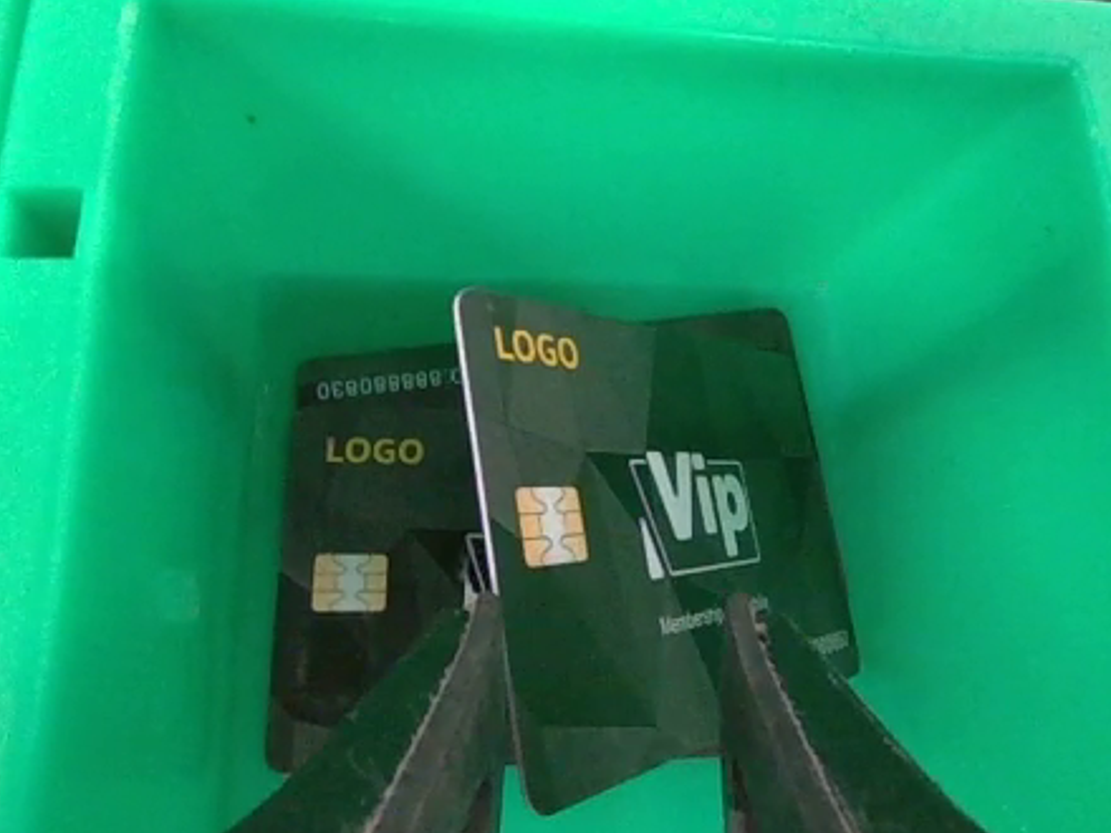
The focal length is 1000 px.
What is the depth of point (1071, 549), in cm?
11.1
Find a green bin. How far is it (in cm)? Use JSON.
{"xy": [289, 132], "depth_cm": 12.1}
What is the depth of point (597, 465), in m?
0.137
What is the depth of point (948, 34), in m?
0.111
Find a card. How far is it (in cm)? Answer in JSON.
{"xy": [647, 460], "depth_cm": 14.5}
